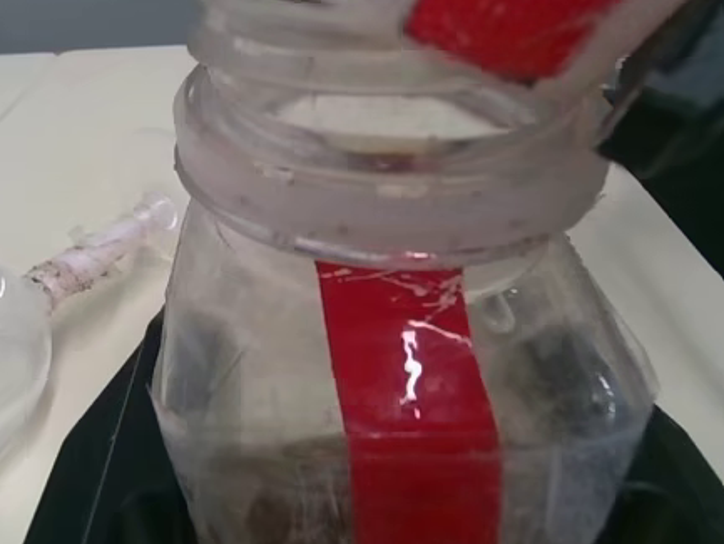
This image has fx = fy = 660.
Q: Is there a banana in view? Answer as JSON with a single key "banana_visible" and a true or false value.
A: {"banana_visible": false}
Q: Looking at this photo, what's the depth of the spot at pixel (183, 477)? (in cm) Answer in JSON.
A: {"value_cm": 6.0}
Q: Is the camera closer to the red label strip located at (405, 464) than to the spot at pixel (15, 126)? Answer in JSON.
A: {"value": true}
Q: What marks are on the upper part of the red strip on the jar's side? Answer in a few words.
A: Pale scratches and scuffs
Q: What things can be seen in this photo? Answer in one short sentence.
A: There is a clear jar with red tape, a clear item with a speckled stem, a pale tabletop and some black parts at the edges.
